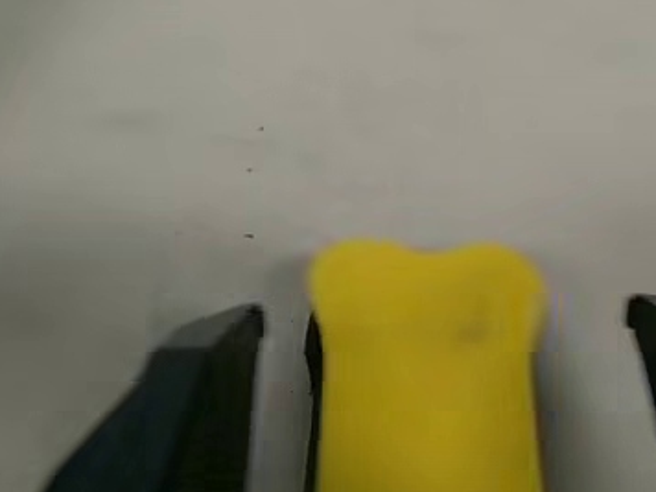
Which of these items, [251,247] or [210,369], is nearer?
[210,369]

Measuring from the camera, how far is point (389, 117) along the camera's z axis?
149mm

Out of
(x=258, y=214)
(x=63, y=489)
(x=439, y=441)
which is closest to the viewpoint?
(x=63, y=489)

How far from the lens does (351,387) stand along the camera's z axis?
104mm

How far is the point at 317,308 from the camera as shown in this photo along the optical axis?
0.369 feet

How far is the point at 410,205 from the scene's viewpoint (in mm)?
140

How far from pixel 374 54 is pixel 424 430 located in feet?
0.285

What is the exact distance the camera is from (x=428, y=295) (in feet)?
0.370

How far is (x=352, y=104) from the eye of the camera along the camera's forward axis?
5.90 inches

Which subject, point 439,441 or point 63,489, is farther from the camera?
point 439,441

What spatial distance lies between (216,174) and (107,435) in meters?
0.079

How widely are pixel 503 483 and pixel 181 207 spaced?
3.03 inches

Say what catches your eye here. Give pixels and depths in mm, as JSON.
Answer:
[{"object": "eraser", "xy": [424, 448], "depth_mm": 98}]

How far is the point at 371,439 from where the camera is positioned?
0.098 metres

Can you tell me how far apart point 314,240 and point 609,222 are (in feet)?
0.185

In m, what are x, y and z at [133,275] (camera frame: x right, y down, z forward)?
(-0.035, 0.005, 0.132)

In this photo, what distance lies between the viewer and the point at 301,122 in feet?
0.484

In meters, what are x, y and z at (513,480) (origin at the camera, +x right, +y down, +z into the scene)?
(0.026, 0.032, 0.099)
